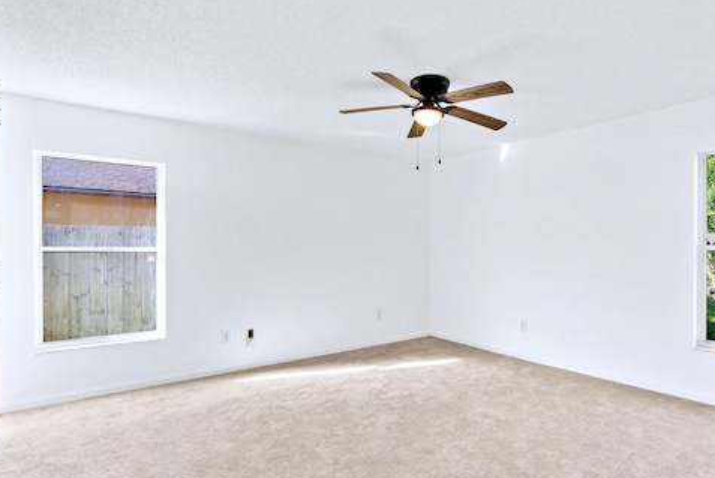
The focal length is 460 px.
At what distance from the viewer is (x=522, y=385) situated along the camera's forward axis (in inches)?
154

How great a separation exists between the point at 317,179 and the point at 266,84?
1.95 metres

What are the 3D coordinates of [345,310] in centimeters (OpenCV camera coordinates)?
(-13, 87, 549)

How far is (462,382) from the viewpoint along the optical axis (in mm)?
4039

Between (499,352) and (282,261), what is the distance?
2.66 m

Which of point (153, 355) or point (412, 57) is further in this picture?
point (153, 355)

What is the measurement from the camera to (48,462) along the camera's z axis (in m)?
2.79

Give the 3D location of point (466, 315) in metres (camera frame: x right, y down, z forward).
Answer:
(1.38, 0.96, 5.63)

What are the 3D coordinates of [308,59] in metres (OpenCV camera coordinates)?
(-0.29, -1.11, 2.93)

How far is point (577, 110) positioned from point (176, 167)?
3.64 meters

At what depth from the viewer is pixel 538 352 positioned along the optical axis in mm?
4704

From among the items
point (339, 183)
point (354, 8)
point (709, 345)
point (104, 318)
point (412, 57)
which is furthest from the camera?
point (339, 183)

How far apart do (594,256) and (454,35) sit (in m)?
2.76

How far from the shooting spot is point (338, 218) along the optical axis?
5455 mm

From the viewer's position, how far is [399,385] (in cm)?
402

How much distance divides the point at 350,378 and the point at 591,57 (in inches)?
128

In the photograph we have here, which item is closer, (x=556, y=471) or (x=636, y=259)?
(x=556, y=471)

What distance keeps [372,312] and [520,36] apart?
3.85 meters

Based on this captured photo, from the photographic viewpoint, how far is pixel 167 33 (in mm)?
2668

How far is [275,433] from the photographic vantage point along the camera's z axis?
10.1 feet

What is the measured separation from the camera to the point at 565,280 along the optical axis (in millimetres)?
4488

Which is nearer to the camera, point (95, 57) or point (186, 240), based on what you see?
point (95, 57)

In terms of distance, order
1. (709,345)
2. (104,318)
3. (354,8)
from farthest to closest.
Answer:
(104,318)
(709,345)
(354,8)
